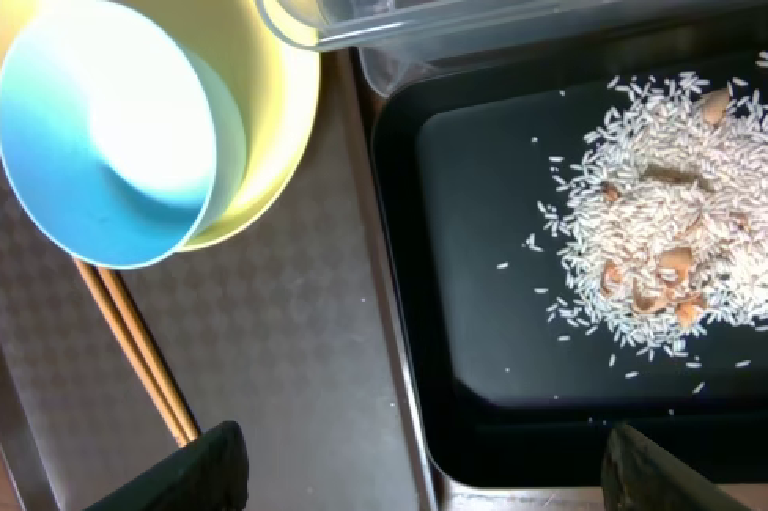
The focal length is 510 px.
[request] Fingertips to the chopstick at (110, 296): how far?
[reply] 292 millimeters, roughly.
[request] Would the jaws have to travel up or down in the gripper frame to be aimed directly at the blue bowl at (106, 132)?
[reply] Move up.
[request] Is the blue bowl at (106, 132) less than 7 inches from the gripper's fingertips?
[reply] No.
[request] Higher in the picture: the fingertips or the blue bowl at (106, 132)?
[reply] The blue bowl at (106, 132) is higher in the picture.
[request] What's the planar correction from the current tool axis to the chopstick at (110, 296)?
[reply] Go 192 millimeters left and 68 millimeters down.
